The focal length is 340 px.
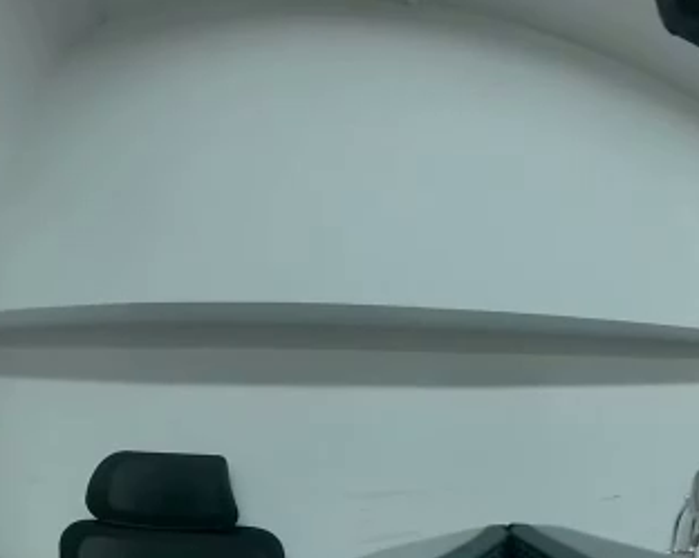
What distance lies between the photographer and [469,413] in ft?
2.470

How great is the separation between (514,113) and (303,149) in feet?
2.278

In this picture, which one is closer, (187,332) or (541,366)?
(541,366)

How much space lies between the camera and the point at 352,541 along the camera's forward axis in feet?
2.132

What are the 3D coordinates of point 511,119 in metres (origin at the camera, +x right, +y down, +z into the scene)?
(0.493, -0.564, 1.045)

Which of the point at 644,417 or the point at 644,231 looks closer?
the point at 644,417

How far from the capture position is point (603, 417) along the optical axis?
690 mm

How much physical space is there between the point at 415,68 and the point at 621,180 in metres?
0.825

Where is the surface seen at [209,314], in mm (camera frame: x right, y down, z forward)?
(-336, 75, 857)

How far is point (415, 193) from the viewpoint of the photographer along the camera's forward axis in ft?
2.934

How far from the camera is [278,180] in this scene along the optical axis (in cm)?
94.5

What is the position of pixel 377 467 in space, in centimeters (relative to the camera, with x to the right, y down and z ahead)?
(4.0, 43.1, 72.3)

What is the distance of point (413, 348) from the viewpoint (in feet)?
2.778

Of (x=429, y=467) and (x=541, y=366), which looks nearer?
(x=429, y=467)

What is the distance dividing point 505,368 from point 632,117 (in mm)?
1283

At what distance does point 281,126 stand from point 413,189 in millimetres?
446

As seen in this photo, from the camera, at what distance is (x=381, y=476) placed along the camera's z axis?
71.1 centimetres

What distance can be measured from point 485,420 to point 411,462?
215mm

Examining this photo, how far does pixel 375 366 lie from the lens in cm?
83.6

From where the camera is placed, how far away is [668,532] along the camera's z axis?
0.485 metres

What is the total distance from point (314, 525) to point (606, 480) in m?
0.778
